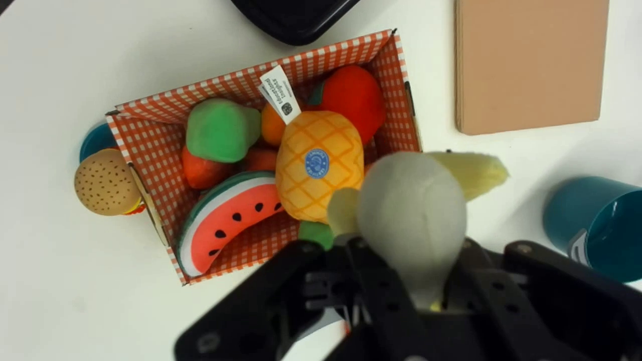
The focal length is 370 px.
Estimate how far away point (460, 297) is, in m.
0.120
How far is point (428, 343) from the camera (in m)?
0.076
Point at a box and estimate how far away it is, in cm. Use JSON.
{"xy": [146, 121], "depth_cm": 36.0}
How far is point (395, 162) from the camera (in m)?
0.138
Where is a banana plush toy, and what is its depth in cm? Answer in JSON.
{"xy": [407, 208], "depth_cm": 12.6}
